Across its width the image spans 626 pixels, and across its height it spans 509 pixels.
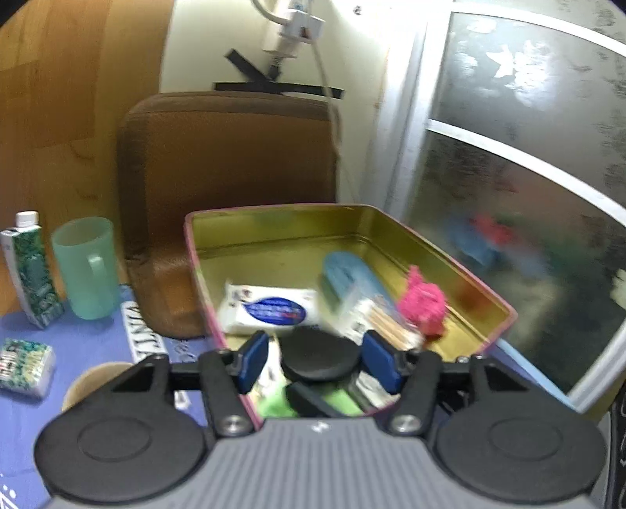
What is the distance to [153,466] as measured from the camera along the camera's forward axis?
0.04 metres

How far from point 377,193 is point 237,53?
15.60 inches

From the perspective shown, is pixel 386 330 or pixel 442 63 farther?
pixel 442 63

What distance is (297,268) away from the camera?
0.40 m

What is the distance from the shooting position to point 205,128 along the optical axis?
1.058 feet

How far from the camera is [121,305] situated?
0.916 ft

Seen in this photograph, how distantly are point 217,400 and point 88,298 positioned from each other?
282 mm

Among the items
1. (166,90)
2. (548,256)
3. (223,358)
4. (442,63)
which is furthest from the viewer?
(442,63)

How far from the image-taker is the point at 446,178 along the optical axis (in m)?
0.49

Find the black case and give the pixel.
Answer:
(317, 354)

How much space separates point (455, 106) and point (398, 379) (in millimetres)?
521

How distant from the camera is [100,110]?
23.9 cm

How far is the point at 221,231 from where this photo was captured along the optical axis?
37.6cm

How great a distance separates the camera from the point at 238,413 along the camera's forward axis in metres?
0.06

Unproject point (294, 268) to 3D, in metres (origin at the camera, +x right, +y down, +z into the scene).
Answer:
(-0.035, 0.003, 0.404)

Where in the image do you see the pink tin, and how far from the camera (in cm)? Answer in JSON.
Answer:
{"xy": [505, 313], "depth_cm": 28.2}

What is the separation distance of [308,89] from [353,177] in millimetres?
216

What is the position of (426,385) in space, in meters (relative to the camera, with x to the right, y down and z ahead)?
(0.032, 0.035, 0.076)

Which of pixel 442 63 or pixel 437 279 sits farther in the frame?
pixel 442 63
